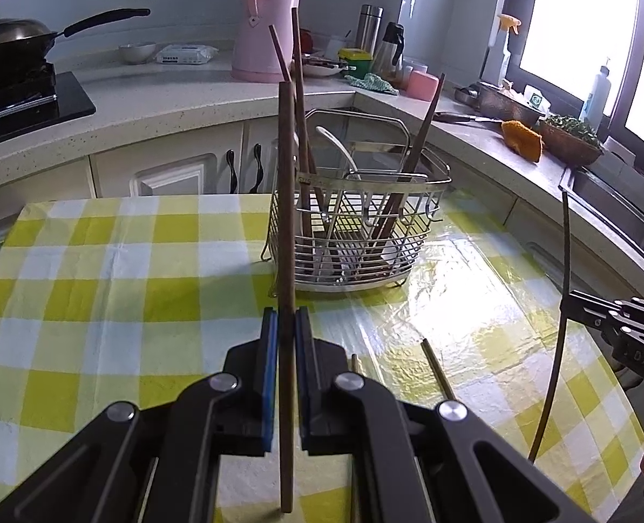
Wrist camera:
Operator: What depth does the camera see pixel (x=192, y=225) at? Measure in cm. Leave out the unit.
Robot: 39.9
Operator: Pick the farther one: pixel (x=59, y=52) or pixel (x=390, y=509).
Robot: pixel (x=59, y=52)
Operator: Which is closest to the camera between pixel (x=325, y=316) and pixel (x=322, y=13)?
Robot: pixel (x=325, y=316)
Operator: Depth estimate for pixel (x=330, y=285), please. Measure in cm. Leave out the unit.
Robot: 33.0
